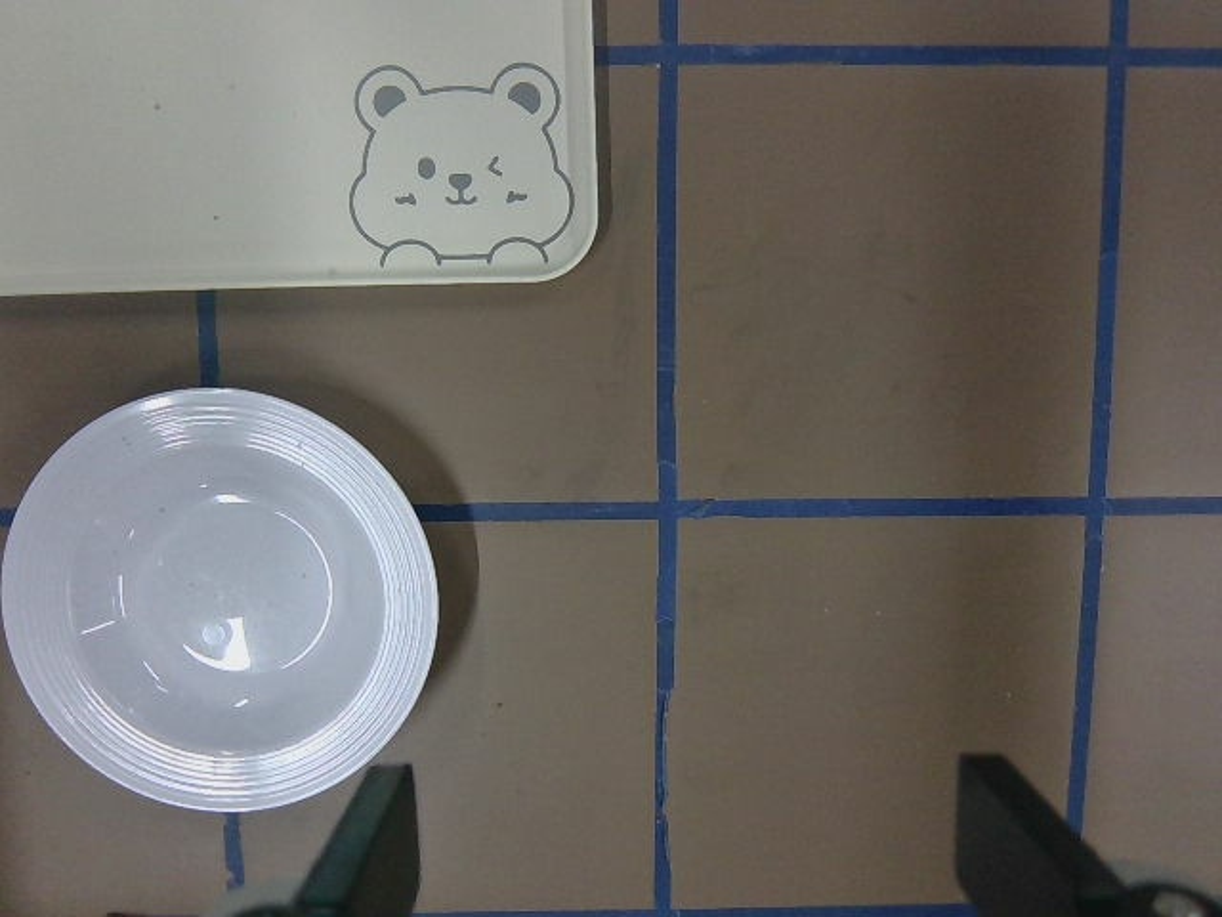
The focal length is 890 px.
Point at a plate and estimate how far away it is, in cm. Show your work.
Pixel: (222, 581)
Endpoints: (219, 390), (219, 810)
Apparent span = 810 - 390 = 420 px
Physical span ≈ 22.4 cm
Distance = focal length * physical span / apparent span = 890 * 22.4 / 420 = 47.5 cm
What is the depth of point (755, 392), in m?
0.479
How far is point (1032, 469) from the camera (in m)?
0.487
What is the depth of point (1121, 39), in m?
0.458
